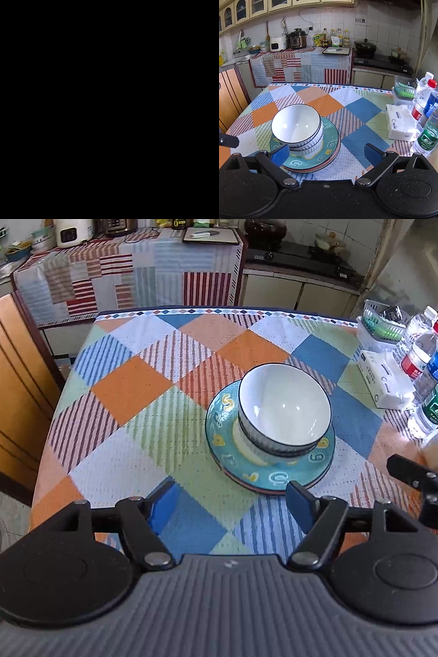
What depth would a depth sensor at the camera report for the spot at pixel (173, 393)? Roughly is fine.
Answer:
Approximately 450 mm.
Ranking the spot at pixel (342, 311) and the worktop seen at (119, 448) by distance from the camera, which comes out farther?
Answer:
The spot at pixel (342, 311) is further.
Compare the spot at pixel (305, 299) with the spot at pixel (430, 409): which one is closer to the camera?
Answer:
It's the spot at pixel (430, 409).
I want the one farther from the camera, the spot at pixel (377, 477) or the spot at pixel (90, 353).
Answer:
The spot at pixel (90, 353) sits farther back.
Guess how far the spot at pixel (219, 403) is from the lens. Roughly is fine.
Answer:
Its depth is about 388 mm.
